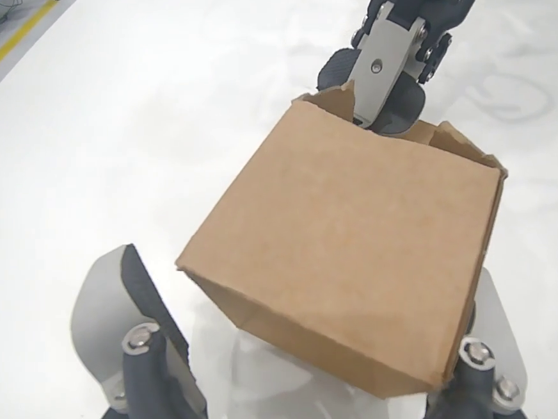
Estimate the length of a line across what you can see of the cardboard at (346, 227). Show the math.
Real size ≈ 8.5 cm
Edge pixels: (239, 173), (474, 291)
Size in pixels = √((474 - 239)² + (291 - 173)²) = 263 px
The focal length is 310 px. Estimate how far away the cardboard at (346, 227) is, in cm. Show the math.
Depth = focal length × real size / size in pixels = 310 × 8.5 / 263 = 10.0 cm
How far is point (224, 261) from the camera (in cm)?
9.4
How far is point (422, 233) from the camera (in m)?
0.096
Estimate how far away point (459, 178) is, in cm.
10.6
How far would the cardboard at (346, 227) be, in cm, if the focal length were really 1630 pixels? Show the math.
Depth = focal length × real size / size in pixels = 1630 × 8.5 / 263 = 52.7 cm
